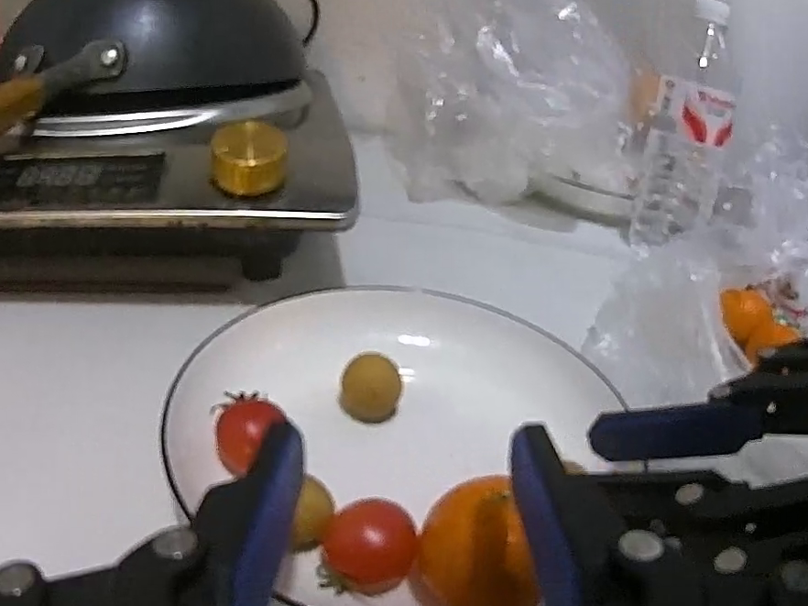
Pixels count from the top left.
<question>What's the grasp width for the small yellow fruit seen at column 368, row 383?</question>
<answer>0.9 inches.</answer>
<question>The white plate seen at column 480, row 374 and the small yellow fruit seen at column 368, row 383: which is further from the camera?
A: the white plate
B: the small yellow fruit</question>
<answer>A</answer>
